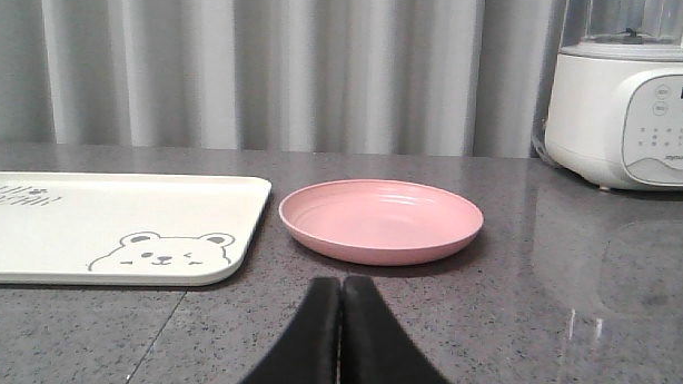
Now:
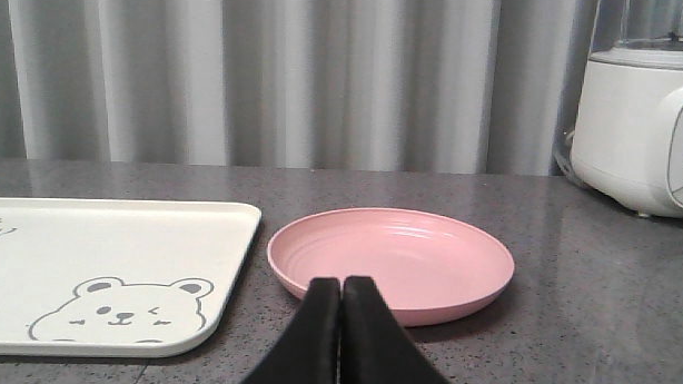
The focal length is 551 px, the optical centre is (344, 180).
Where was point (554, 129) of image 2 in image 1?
[532, 119]
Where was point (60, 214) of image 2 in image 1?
[97, 186]
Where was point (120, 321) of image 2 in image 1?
[161, 262]
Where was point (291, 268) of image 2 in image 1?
[300, 224]
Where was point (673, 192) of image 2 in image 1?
[627, 166]
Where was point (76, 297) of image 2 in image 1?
[122, 246]
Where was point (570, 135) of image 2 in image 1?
[544, 121]
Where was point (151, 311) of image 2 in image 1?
[186, 255]
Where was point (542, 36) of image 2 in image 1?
[520, 32]
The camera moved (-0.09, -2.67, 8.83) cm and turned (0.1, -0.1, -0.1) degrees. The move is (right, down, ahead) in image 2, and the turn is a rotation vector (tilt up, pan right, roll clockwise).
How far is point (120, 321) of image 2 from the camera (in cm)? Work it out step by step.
Match in image 1: (161, 262)
Lens distortion: small
Without the rotation = (161, 262) rotated by (-0.1, 0.1, 0.1) degrees = (162, 263)
Shift in y = 263 - 321 = -58 px
Pixels from centre = 263 - 180 = 83 px
Depth = (focal length * move down - pixels from centre * move ahead) / shift = (551 * (-2.67) - 83 * 8.83) / (-58) = (-1471.17 - 732.89) / (-58) = -2204.06 / (-58) = 38.0 cm
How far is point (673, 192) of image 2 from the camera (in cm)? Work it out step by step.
Match in image 1: (627, 166)
Lens distortion: small
Without the rotation = (627, 166) rotated by (-0.1, 0.1, 0.1) degrees = (628, 167)
Shift in x = 628 - 673 = -45 px
Pixels from centre = 628 - 344 = 284 px
Depth = (focal length * move right - pixels from centre * move ahead) / shift = (551 * (-0.09) - 284 * 8.83) / (-45) = (-49.59 - 2507.72) / (-45) = -2557.31 / (-45) = 56.8 cm
